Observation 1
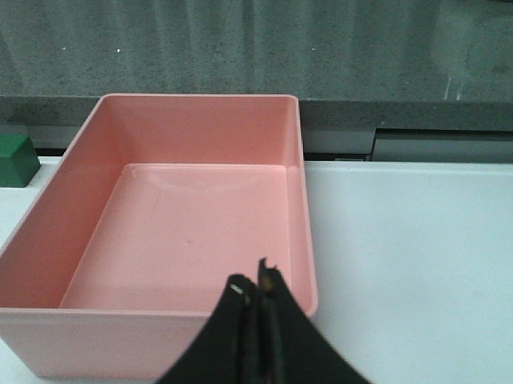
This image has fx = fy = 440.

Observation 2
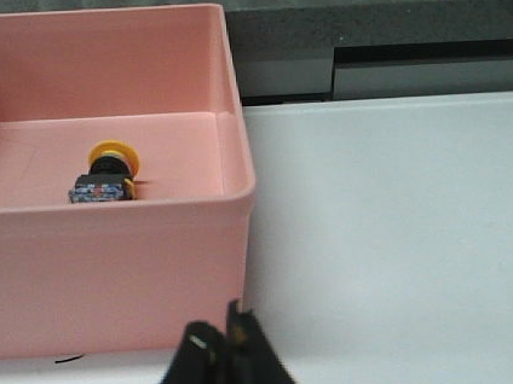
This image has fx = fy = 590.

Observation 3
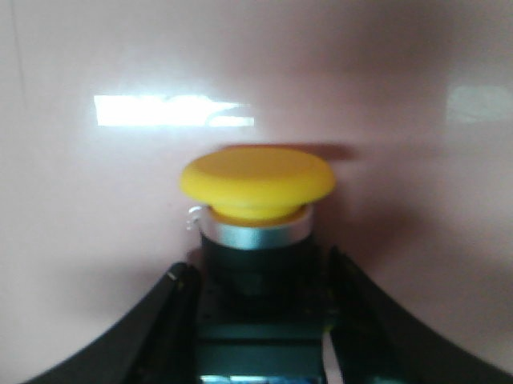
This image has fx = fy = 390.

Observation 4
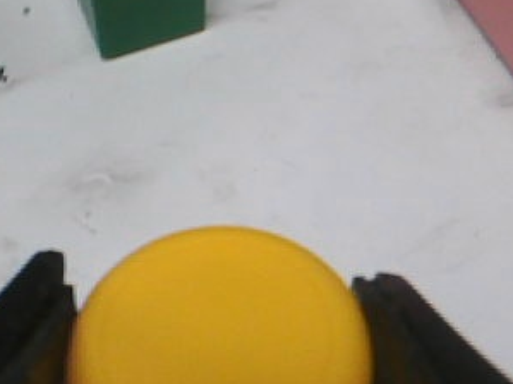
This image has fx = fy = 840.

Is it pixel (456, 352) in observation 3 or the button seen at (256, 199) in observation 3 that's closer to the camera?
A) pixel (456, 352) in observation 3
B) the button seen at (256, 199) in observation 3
A

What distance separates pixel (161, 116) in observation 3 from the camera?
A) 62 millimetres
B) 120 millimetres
B

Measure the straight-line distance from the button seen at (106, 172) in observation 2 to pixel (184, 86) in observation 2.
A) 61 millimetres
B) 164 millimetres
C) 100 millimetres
B

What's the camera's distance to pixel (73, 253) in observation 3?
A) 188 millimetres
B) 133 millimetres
B

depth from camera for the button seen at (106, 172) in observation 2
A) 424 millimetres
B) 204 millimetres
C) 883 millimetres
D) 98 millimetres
A

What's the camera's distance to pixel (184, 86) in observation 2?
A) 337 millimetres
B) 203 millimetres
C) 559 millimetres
C

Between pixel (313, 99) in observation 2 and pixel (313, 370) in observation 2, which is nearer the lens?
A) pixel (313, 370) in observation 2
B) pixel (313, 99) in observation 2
A

